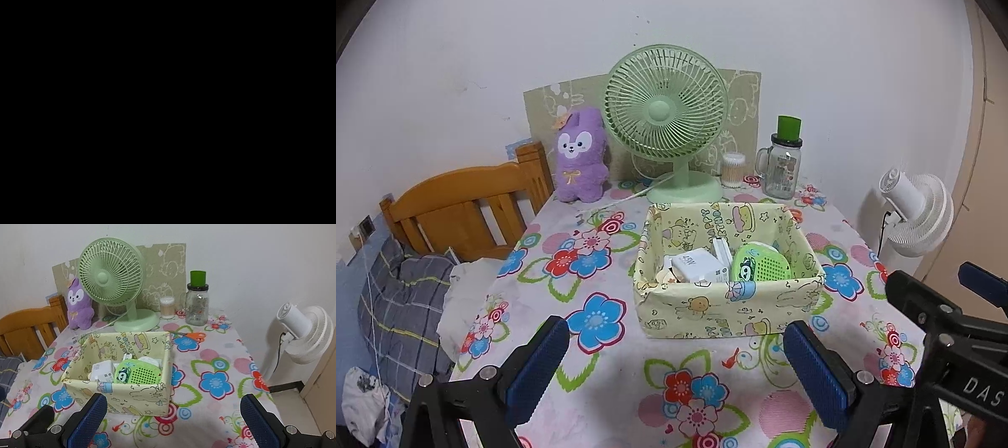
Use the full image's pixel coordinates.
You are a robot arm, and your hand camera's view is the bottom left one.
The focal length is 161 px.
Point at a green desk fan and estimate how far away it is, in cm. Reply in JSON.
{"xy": [114, 280], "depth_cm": 38.3}
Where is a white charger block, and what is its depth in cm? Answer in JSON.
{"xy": [103, 371], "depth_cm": 28.4}
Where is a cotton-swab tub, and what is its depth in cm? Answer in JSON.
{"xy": [167, 307], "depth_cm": 58.9}
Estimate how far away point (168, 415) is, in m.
0.295
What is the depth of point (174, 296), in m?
0.644
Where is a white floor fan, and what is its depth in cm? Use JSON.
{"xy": [302, 332], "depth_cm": 52.3}
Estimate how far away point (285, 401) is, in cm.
105.8
